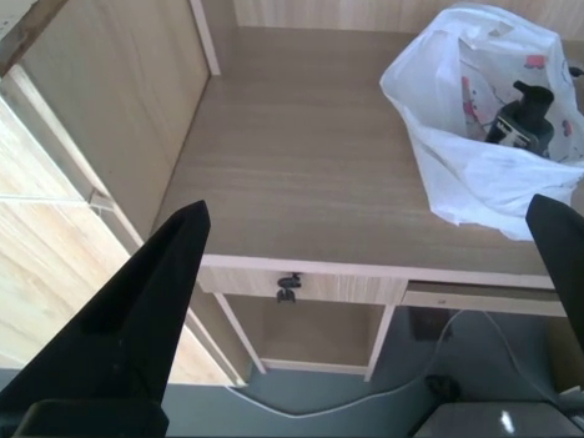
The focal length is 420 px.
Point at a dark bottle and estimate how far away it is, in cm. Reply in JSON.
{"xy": [520, 129], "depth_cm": 45.2}
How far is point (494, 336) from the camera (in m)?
1.11
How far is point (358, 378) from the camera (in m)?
1.07
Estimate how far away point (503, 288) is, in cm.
54.7
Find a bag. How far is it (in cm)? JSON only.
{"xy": [482, 49], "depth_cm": 58.8}
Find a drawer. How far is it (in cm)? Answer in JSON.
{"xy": [223, 280], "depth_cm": 54.9}
